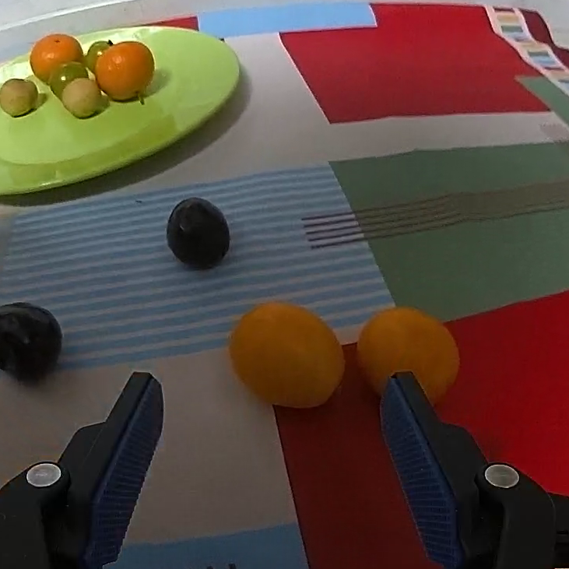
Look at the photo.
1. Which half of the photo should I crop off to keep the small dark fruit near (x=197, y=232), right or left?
Right.
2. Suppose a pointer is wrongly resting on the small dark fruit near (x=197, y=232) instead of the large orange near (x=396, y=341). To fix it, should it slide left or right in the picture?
Right.
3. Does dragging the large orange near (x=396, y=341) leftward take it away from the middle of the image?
No.
